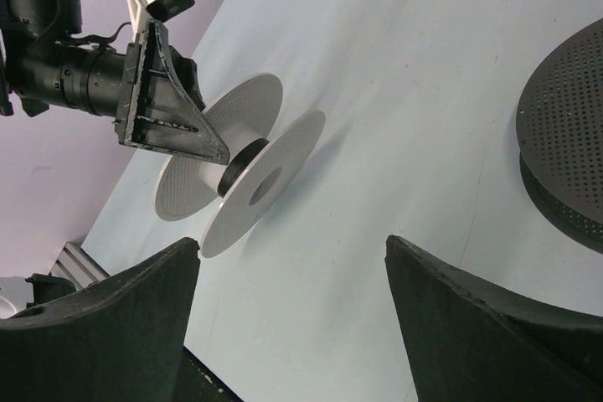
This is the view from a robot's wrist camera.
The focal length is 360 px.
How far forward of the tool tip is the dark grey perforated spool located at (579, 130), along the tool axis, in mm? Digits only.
130

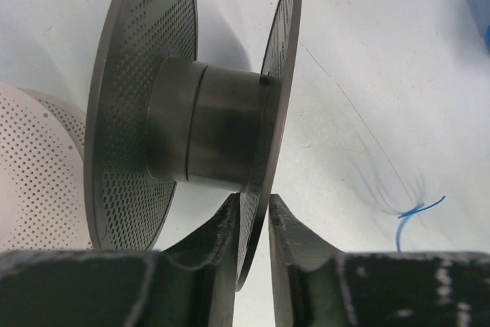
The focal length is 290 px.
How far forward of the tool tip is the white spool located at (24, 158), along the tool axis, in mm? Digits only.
65

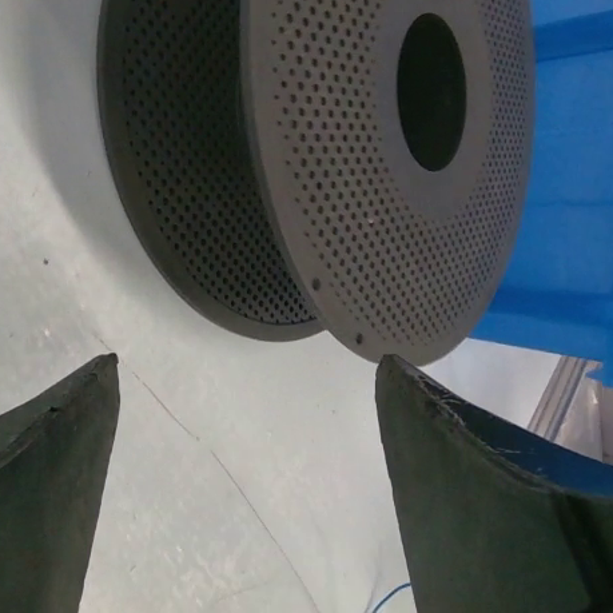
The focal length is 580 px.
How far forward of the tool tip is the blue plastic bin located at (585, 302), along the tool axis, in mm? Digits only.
97

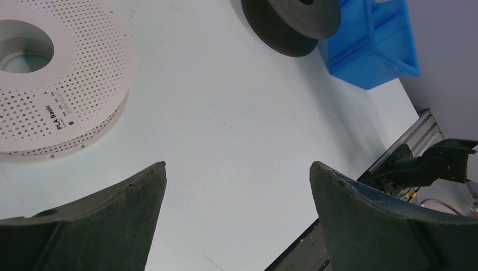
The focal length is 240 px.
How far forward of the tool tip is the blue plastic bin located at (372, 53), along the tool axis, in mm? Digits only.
323

